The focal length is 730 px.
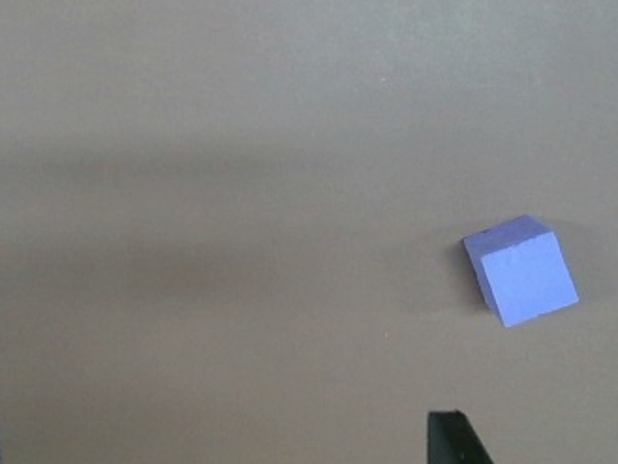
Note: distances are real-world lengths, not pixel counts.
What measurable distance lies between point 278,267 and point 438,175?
6.01 inches

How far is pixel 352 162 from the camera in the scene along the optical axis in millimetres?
599

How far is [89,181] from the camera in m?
0.60

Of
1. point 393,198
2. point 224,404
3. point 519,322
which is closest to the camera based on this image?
point 519,322

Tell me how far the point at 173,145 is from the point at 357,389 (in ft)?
0.85

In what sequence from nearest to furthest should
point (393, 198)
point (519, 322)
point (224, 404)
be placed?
point (519, 322), point (393, 198), point (224, 404)

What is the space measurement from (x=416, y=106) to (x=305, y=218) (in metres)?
0.13

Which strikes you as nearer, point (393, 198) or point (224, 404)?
point (393, 198)

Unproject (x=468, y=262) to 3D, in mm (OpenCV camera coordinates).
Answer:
(131, 24, 618)

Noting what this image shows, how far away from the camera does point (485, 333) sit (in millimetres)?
631

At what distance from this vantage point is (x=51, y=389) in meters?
0.64

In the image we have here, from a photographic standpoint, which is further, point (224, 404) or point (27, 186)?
point (224, 404)

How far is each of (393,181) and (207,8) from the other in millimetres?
207

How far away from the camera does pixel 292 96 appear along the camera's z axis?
586mm

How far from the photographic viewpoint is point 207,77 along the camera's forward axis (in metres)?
0.58

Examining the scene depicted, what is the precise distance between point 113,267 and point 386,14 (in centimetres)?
31.0

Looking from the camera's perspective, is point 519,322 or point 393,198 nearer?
point 519,322

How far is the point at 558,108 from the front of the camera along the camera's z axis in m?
0.59

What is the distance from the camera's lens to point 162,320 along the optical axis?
2.057ft

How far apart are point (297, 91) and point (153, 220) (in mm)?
163

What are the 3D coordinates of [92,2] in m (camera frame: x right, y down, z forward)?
(-0.176, -0.187, 0.568)

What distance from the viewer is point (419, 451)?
0.65 meters

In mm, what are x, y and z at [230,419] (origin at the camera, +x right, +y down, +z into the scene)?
(-69, 162, 647)
